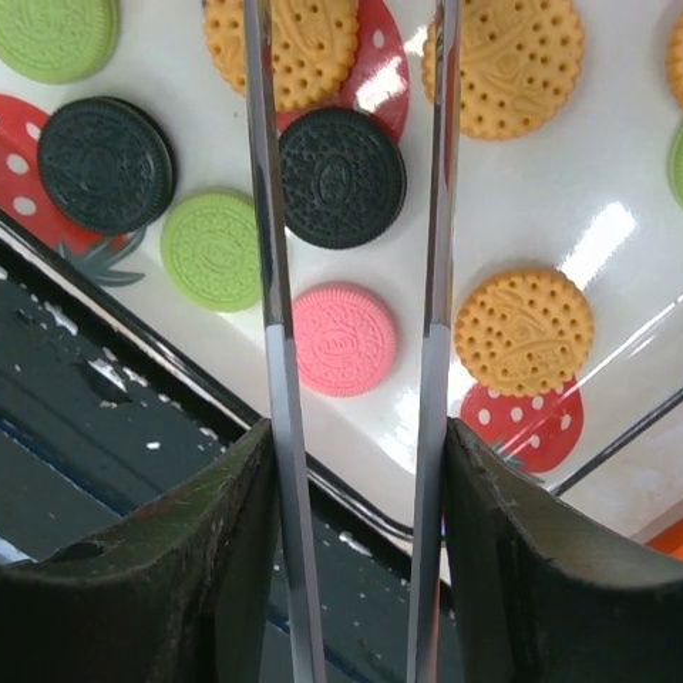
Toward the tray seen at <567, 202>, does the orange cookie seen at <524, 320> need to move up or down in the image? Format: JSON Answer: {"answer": "up"}
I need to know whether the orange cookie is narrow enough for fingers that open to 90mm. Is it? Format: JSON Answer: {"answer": true}
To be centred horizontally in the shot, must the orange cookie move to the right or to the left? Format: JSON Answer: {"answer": "left"}
